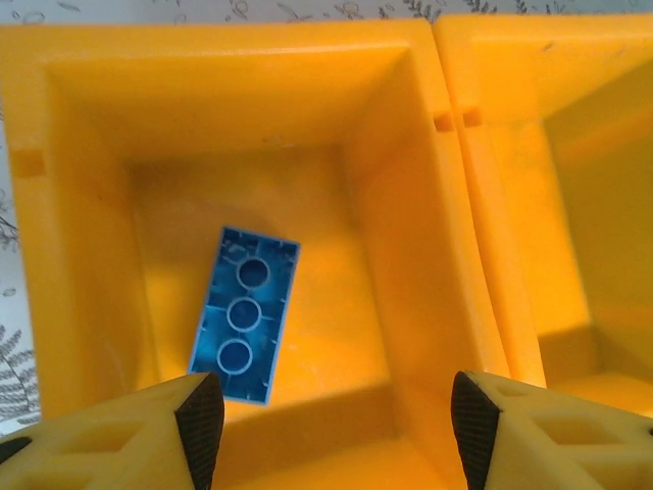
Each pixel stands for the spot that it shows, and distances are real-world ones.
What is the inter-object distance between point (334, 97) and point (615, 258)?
0.542ft

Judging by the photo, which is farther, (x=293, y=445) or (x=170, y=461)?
(x=293, y=445)

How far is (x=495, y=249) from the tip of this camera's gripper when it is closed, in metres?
0.064

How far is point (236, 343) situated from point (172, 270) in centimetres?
4.6

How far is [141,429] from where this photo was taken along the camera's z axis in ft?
0.221

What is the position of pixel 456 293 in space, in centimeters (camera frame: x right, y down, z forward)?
(4.0, 1.5, 12.4)

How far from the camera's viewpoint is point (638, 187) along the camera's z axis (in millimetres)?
185

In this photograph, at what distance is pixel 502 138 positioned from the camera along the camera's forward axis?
21.6 centimetres

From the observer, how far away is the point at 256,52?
11.4cm

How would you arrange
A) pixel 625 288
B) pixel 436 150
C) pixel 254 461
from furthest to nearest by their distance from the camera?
1. pixel 625 288
2. pixel 254 461
3. pixel 436 150

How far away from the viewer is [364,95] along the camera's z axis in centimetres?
15.0

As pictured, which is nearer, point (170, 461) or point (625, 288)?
point (170, 461)

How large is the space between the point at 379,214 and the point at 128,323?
0.341 ft

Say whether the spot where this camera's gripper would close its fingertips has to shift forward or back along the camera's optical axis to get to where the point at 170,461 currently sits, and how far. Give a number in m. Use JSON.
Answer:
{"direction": "back", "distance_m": 0.027}

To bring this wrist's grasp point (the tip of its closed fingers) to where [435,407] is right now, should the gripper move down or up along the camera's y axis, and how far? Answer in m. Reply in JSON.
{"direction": "down", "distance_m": 0.027}

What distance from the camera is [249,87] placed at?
0.130 meters

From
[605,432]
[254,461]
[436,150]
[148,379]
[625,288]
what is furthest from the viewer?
[625,288]

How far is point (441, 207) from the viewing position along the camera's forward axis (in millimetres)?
125

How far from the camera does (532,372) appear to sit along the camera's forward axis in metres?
0.118

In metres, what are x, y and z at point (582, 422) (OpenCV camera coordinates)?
(0.044, 0.031, 0.068)

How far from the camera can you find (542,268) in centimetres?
21.3

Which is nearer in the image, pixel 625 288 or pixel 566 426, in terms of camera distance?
pixel 566 426

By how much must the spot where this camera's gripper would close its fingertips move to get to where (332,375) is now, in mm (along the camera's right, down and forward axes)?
(-1, 24, 85)

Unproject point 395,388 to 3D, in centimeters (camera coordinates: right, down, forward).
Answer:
(3.0, 6.5, 18.1)

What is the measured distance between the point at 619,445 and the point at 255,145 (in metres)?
0.160

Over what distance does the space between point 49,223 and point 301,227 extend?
0.106 m

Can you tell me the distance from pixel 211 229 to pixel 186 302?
33 millimetres
